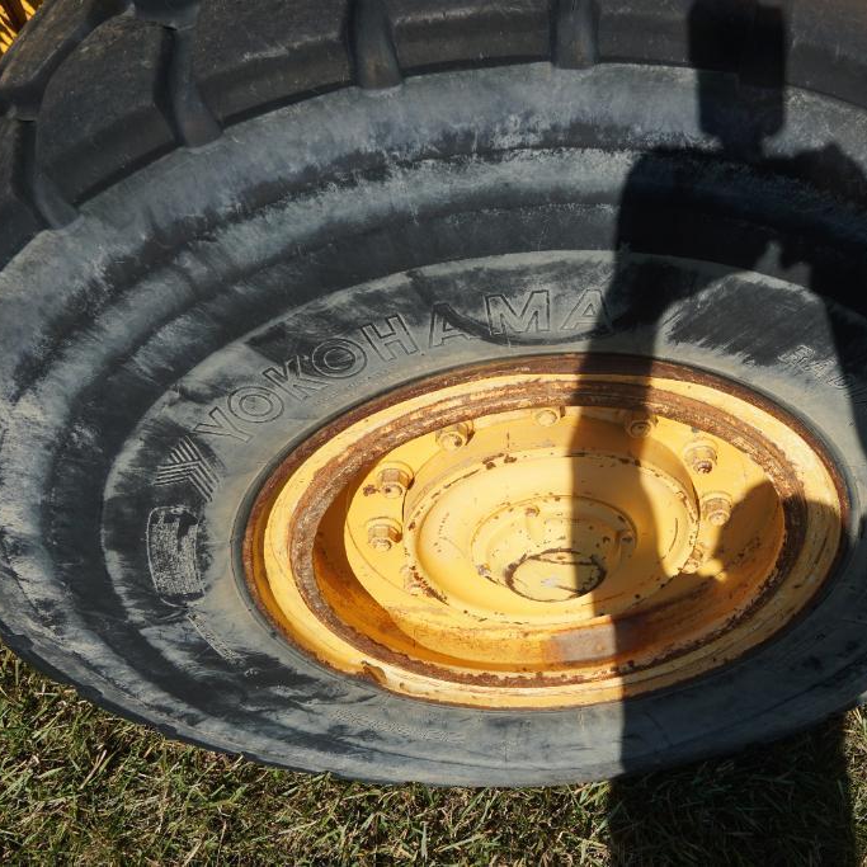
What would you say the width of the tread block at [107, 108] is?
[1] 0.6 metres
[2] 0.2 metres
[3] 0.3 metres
2
